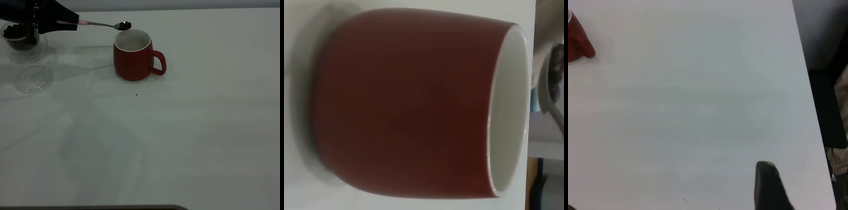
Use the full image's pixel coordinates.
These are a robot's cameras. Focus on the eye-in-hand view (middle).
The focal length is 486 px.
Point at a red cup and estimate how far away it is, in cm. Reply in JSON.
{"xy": [412, 104], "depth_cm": 19.6}
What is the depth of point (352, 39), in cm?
21.3
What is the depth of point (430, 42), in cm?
20.0
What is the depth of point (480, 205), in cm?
55.0
